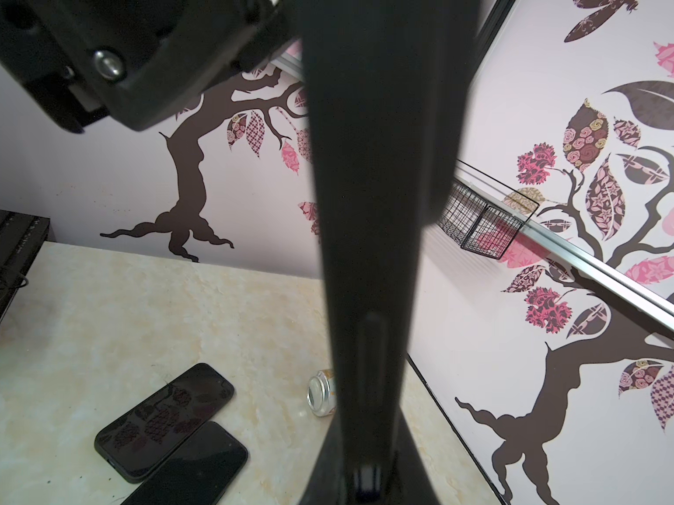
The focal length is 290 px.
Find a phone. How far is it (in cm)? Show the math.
Position in the image: (148, 432)
Edge pixels: (146, 398), (184, 439)
Apparent span = sqrt((184 - 146)^2 + (439 - 398)^2) = 56 px
Physical span: about 7.1 cm
Depth = focal length * physical span / apparent span = 290 * 7.1 / 56 = 36.8 cm
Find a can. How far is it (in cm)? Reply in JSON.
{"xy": [323, 383], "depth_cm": 47.9}
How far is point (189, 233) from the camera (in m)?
0.69
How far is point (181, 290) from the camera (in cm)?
56.5
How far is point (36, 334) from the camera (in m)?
0.38
